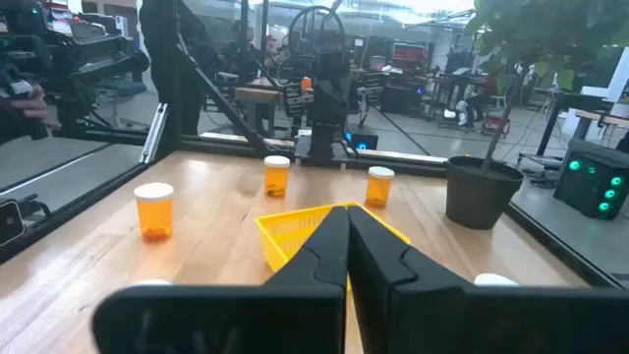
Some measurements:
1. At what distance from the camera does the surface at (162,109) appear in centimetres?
72.5
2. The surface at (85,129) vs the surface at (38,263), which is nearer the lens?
surface at (38,263)
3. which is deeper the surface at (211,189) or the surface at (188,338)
surface at (211,189)
